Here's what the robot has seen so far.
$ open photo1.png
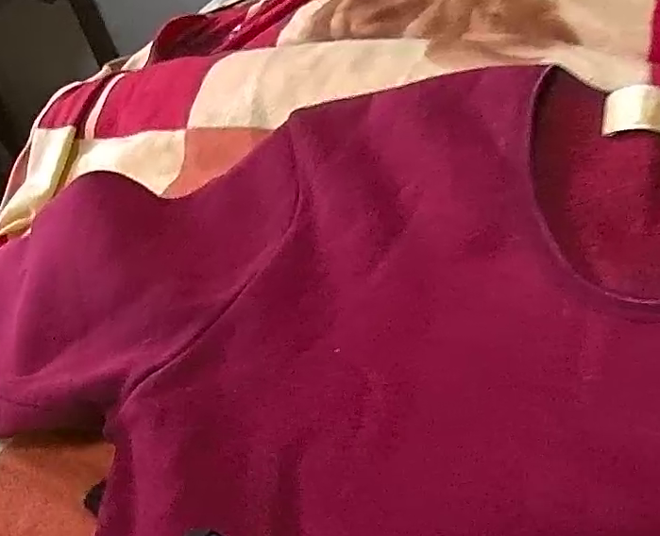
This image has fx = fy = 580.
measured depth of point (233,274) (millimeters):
258
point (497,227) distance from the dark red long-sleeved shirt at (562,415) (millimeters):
81
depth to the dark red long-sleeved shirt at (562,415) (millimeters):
168
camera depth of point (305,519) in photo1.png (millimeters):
177
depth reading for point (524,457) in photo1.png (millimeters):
165
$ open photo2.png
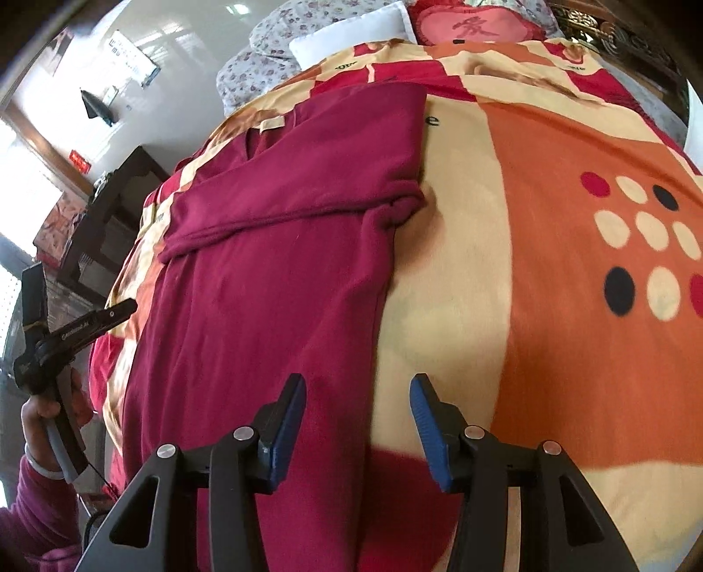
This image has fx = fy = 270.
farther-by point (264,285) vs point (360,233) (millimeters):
33
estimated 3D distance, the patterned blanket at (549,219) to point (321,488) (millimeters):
222
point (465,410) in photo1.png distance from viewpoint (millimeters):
183
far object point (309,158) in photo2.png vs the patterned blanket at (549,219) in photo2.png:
point (309,158) in photo2.png
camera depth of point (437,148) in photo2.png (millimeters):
198
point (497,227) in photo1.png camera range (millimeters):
219
